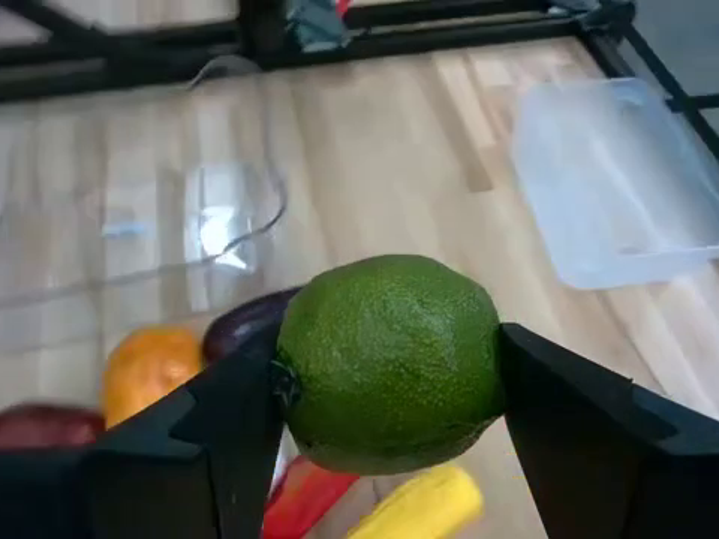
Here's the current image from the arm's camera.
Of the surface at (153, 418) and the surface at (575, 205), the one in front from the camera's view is the surface at (153, 418).
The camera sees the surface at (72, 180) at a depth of 44.1 cm.
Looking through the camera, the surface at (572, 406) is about 7.8 cm away.
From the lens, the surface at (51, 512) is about 3.6 cm away.
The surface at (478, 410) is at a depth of 9.1 cm.
